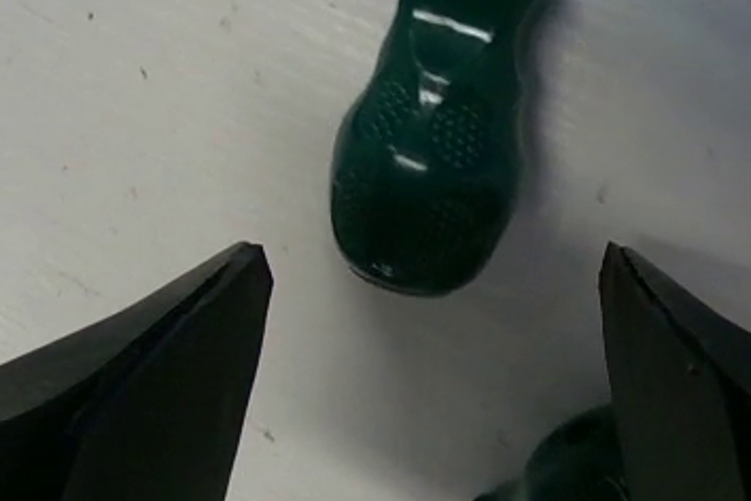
The dark green plastic handle: how far in front of the fingers, along the direction the hand points, in cm?
0.8 cm
Are the gripper and the dark green plastic handle aligned to within 1 cm?
No
